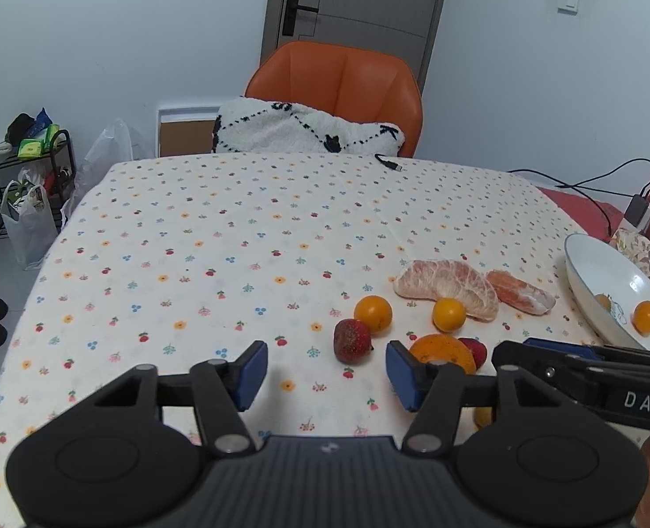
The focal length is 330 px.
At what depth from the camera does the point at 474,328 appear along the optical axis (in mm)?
230

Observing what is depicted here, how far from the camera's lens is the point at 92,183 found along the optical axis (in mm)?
1164

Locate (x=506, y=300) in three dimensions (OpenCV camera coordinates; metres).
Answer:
(0.158, 0.031, 0.254)

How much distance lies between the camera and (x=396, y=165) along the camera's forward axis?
44.8 cm

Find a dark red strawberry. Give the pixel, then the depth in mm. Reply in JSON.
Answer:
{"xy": [352, 340], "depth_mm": 184}

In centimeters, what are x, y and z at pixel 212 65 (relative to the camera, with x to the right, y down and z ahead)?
(-52.5, -92.4, 126.6)

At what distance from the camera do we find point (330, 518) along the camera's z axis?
40 mm

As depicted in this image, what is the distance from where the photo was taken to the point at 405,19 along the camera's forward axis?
1.303 metres

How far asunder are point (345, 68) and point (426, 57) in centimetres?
99.6

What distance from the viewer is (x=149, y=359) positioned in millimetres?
171

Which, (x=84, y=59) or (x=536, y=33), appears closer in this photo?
(x=536, y=33)

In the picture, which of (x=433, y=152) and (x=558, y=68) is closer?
(x=558, y=68)

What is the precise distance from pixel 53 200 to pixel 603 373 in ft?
5.985

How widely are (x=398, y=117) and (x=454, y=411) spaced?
83.7 centimetres

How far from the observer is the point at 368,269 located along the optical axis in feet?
0.874

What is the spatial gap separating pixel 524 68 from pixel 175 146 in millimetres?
1536

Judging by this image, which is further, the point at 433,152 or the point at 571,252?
the point at 433,152

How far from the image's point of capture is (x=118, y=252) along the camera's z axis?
0.237 m
